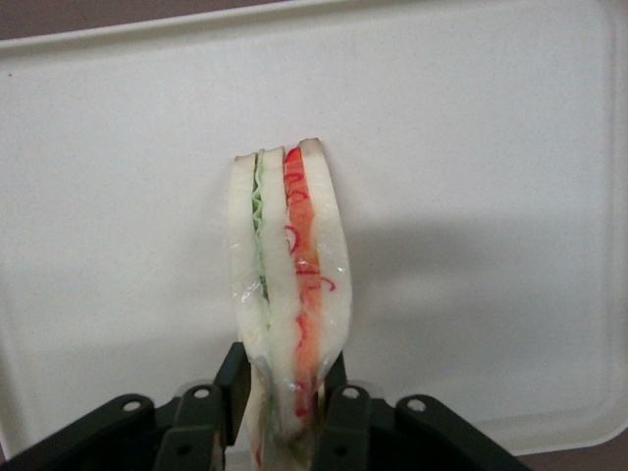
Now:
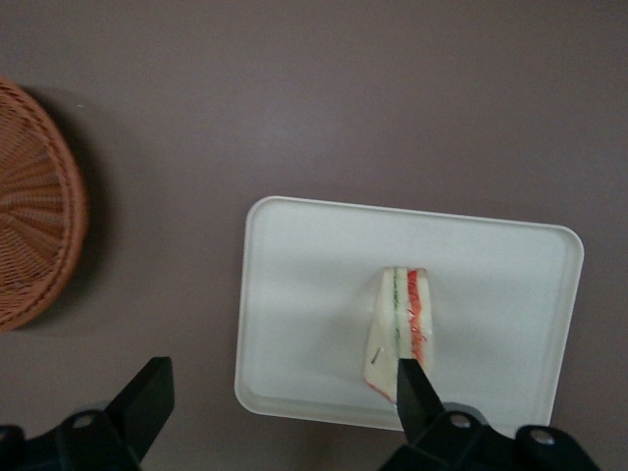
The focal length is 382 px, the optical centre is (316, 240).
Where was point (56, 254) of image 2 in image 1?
out of view
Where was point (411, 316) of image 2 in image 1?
[294, 239]
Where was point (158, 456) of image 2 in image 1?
out of view
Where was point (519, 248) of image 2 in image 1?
[506, 44]
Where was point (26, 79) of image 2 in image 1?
out of view
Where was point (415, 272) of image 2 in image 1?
[298, 150]
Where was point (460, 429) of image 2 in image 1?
on the gripper
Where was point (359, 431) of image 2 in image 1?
out of view
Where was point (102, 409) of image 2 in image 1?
on the gripper
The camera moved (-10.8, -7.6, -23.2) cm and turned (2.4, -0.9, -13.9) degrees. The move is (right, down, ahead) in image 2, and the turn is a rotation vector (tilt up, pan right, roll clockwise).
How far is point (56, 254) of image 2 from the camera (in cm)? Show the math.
Match in image 1: out of view, so can't triangulate
Depth by eye ≈ 44.2 cm
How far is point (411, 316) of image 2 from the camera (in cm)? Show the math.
Match in image 1: (294, 239)
Lens distortion: small
Without the rotation = (294, 239) rotated by (-2.4, 0.9, 13.9) degrees = (299, 250)
Parallax in x = 299 - 411 = -112 px
Pixels from centre = 299 - 316 = -17 px
Depth = (focal length * move right - pixels from centre * move ahead) / parallax = (382 * (-10.8) - (-17) * (-23.2)) / (-112) = (-4125.6 - 394.4) / (-112) = -4520 / (-112) = 40.4 cm
